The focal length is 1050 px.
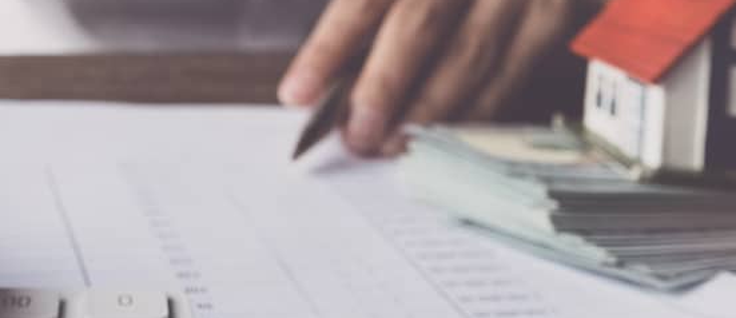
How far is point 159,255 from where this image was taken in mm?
355

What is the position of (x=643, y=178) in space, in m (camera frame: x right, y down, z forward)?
(0.10, 0.01, 0.40)

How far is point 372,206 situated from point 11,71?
248 mm

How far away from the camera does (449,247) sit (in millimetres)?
394

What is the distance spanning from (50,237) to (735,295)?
0.23 metres

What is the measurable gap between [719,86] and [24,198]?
0.87 feet

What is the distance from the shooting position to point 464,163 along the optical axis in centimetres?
43

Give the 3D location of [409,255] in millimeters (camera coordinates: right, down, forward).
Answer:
(15, 35, 381)

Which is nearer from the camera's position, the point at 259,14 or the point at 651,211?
the point at 651,211

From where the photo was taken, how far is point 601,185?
0.40m

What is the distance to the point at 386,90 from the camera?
0.53m

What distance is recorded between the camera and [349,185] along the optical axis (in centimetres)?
47

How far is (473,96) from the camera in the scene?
575mm

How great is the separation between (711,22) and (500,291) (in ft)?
0.42

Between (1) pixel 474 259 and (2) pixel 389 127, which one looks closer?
(1) pixel 474 259

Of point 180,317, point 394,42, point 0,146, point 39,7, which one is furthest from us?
point 39,7

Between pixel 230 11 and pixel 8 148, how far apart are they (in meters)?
0.46

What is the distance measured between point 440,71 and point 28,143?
8.5 inches

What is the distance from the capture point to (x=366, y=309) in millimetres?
326

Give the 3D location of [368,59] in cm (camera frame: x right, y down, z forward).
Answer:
(0, -5, 56)

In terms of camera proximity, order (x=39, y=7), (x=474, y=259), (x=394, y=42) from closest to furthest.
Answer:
(x=474, y=259), (x=394, y=42), (x=39, y=7)

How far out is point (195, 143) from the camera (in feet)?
1.62
